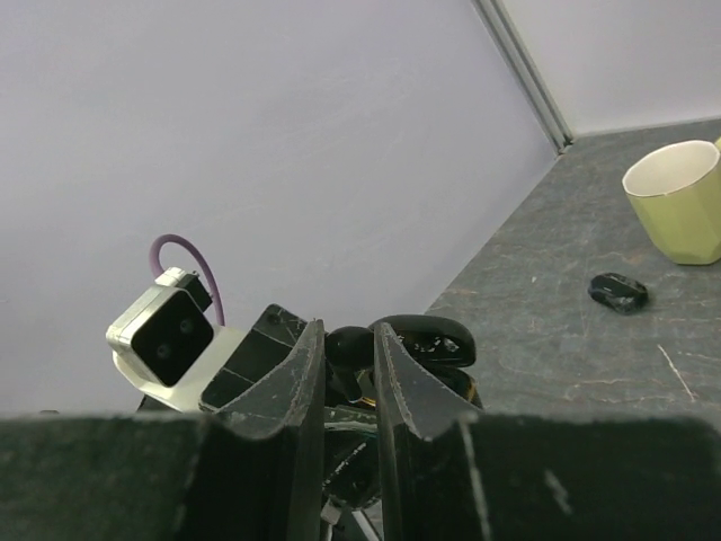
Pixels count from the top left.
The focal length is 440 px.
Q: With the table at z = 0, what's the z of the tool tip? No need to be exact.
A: Approximately 13 inches.
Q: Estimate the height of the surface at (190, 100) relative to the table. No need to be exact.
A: Approximately 18 inches.
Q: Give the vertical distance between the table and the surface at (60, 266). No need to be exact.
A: Approximately 17 inches.
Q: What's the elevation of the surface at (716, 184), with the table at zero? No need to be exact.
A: Approximately 4 inches.
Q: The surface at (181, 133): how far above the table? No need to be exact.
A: Approximately 17 inches.
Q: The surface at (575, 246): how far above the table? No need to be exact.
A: Approximately 0 inches.
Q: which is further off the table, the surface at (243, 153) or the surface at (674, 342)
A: The surface at (243, 153).
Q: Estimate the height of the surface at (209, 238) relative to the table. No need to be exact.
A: Approximately 12 inches.
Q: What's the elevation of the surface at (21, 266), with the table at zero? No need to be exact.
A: Approximately 18 inches.
